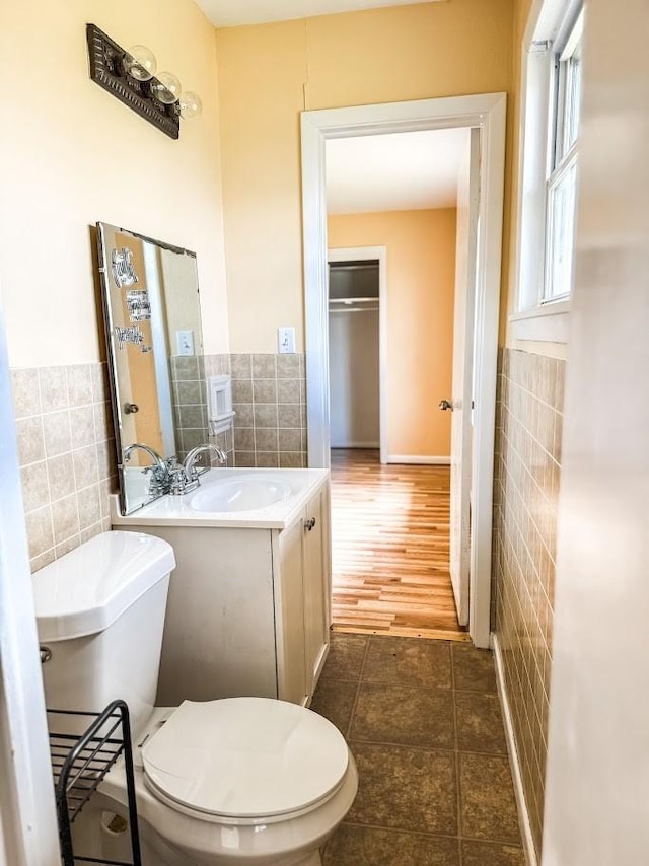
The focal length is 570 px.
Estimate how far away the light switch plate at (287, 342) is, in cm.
246.7
